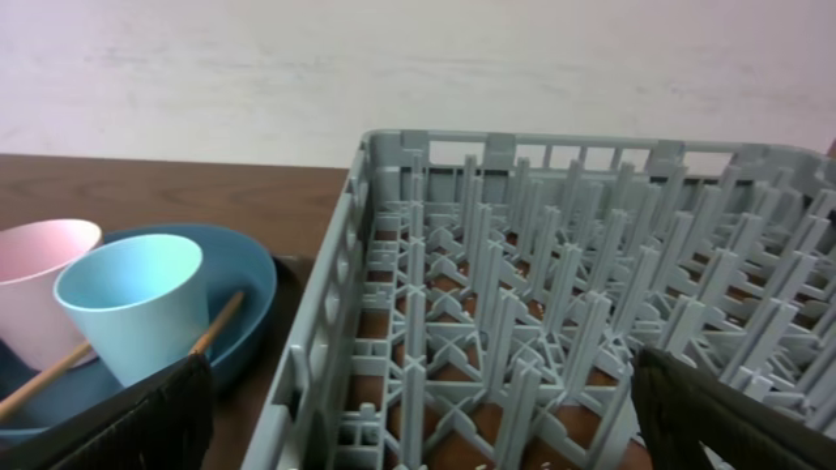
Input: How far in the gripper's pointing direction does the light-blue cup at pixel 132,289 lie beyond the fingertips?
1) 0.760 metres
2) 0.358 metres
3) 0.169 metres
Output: 3)
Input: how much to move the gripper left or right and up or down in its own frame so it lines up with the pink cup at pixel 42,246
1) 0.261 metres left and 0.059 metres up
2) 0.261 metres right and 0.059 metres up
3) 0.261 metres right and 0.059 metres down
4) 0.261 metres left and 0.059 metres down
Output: 4)
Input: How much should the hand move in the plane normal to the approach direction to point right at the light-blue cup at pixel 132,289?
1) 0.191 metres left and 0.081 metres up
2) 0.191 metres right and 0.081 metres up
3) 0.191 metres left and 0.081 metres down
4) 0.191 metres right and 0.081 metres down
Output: 3)
